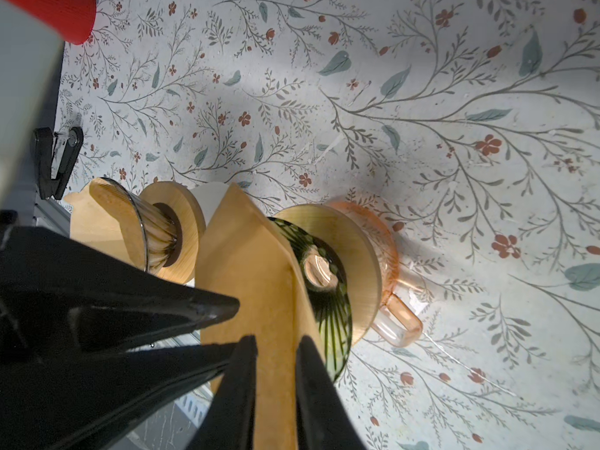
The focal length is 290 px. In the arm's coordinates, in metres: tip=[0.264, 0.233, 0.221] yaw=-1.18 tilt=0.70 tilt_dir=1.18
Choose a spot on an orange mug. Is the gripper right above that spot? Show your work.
Orange mug: pixel (397, 324)
Spot straight below the gripper: (361, 267)
Gap right in the image ≈ 0.017 m
Gap up in the image ≈ -0.044 m
Image right, in the arm's axes = (cos(yaw), sin(yaw)) = (cos(-1.18), sin(-1.18)) = (0.381, -0.925)
Image up, in the arm's axes = (-sin(yaw), cos(yaw)) = (0.925, 0.381)
Move = gap right × image right + gap up × image up = 0.017 × (0.381, -0.925) + (-0.044) × (0.925, 0.381) = (-0.034, -0.032) m
New position = tip + move = (0.264, 0.233) + (-0.034, -0.032) = (0.230, 0.201) m
Length of the move = √((-0.034)² + (-0.032)²) = 0.047 m
Lined up (within 0.02 m)? 0.047 ≥ 0.02, so no
